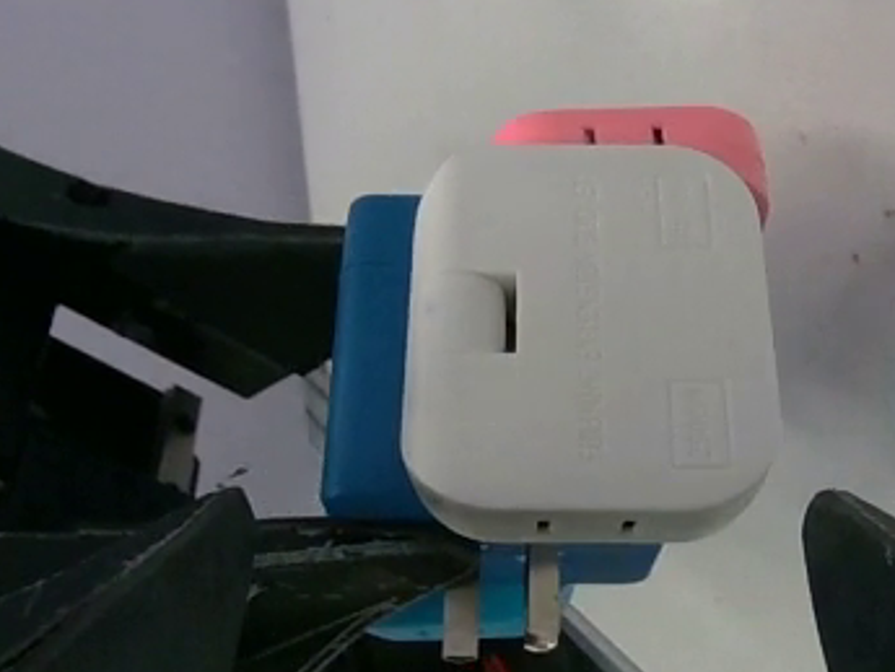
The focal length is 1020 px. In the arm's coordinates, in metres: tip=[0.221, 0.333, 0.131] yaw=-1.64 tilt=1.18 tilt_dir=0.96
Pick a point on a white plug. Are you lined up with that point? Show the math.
White plug: pixel (595, 403)
Where the gripper would land if it went straight down: (580, 505)
Gap right in the image ~ -0.001 m
Gap up in the image ~ 0.015 m
Image right, in the arm's axes = (cos(yaw), sin(yaw)) = (cos(-1.64), sin(-1.64)) = (-0.069, -0.998)
Image up, in the arm's axes = (-sin(yaw), cos(yaw)) = (0.998, -0.069)
Move = gap right * image right + gap up * image up = -0.001 * (-0.069, -0.998) + 0.015 * (0.998, -0.069) = (0.015, 0.000) m
New position = tip + move = (0.221, 0.333) + (0.015, 0.000) = (0.236, 0.333) m
Distance to move = sqrt(0.015**2 + 0.000**2) = 0.015 m
Lined up (within 0.02 m)? 0.015 < 0.02, so yes
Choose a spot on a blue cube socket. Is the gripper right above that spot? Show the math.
Blue cube socket: pixel (364, 481)
Where the gripper would land if it went straight down: (580, 505)
Gap right in the image ~ -0.025 m
Gap up in the image ~ -0.002 m
Image right, in the arm's axes = (cos(yaw), sin(yaw)) = (cos(-1.64), sin(-1.64)) = (-0.069, -0.998)
Image up, in the arm's axes = (-sin(yaw), cos(yaw)) = (0.998, -0.069)
Move = gap right * image right + gap up * image up = -0.025 * (-0.069, -0.998) + (-0.002) * (0.998, -0.069) = (0.000, 0.025) m
New position = tip + move = (0.221, 0.333) + (0.000, 0.025) = (0.221, 0.358) m
Distance to move = sqrt(0.000**2 + 0.025**2) = 0.025 m
Lined up (within 0.02 m)? 0.025 >= 0.02, so no
